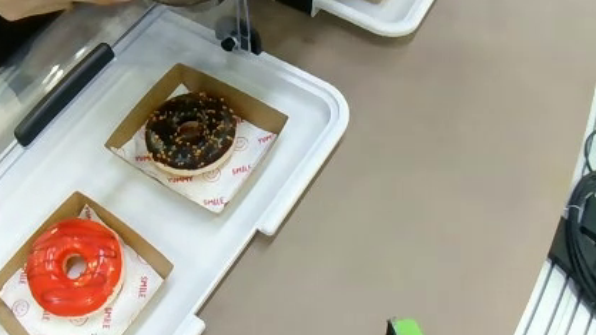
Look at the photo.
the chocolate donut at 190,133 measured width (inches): 3.5
